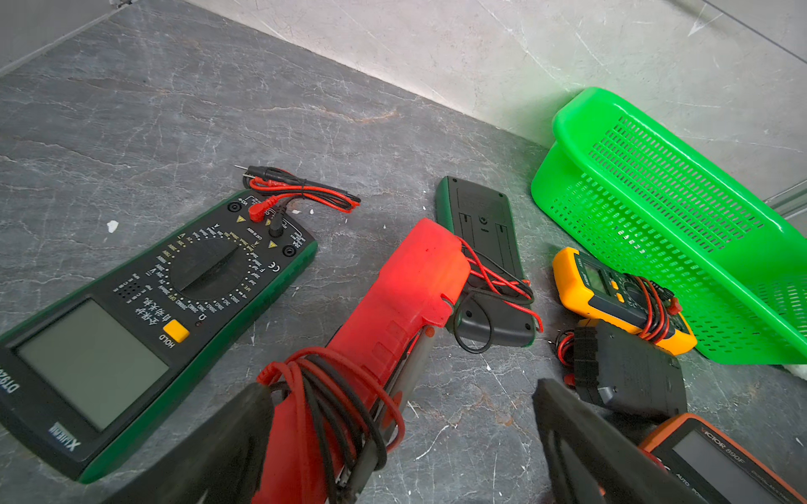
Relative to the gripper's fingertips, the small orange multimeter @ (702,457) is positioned twenty-two centimetres right, fourteen centimetres down and five centimetres forward.
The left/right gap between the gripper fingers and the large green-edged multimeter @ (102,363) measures sixteen centimetres left.
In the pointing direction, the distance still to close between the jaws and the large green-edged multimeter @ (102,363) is five centimetres.
